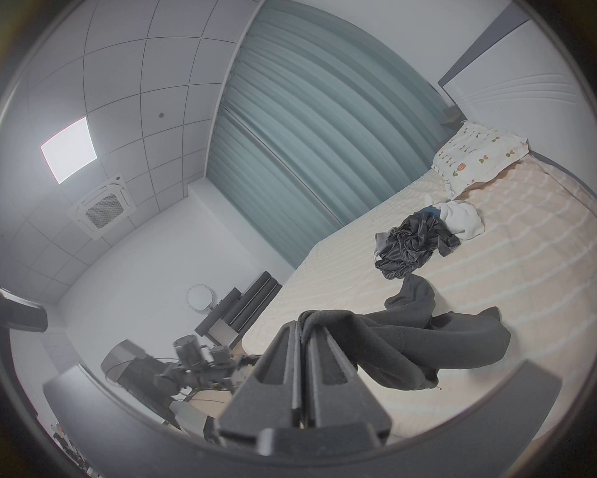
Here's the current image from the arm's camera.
farther from camera: the point at 272,308 or the point at 270,133?
the point at 270,133

What's the as-the-crow-flies distance from the point at 272,308 to the point at 166,271, in cm?
approx. 248 cm

Give me the range from the camera to the point at 270,267. Measure in cm.
approx. 312 cm

Determine whether the point at 386,104 or the point at 258,256 is closer to the camera.
the point at 386,104

Please give distance of the point at 187,260 from the point at 386,104. Measure in cm.
approx. 373 cm

What's the camera's distance to the point at 166,271, in cm?
approx. 245 cm

What's the as-the-crow-flies distance from the point at 270,267 to the point at 258,256, in cm?
approx. 31 cm

Is the point at 187,260 at less than 170 cm from the camera? Yes or no?
no

